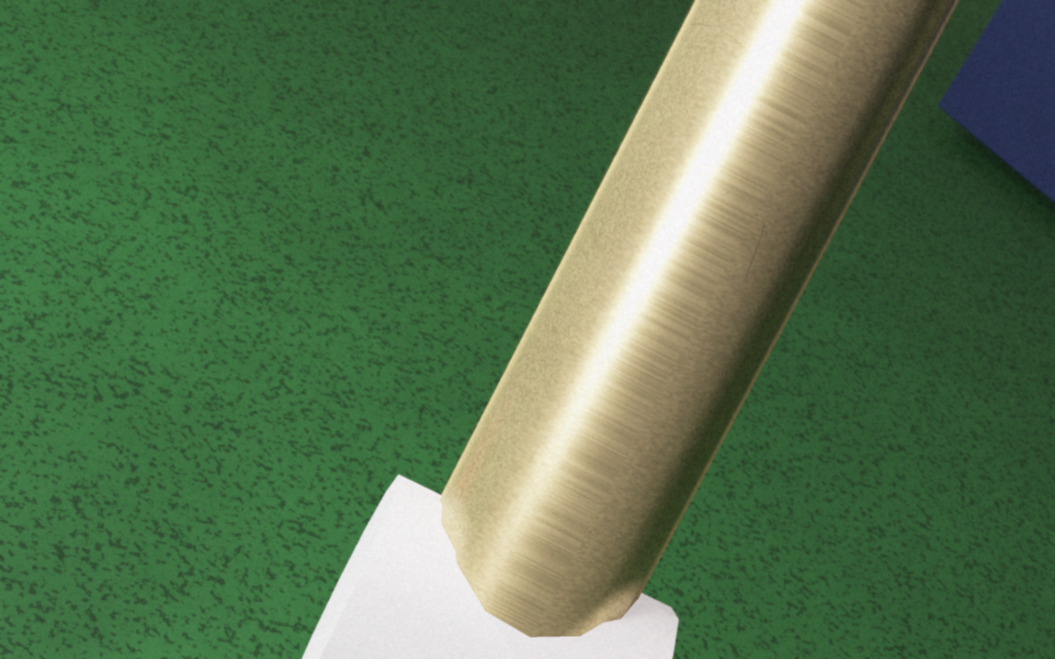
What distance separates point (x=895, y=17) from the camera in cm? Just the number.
45.1
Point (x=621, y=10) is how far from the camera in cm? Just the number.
142.1
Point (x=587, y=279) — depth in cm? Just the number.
46.8
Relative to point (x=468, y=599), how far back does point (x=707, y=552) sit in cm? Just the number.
49.6
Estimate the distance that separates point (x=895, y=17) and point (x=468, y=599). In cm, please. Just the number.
13.8
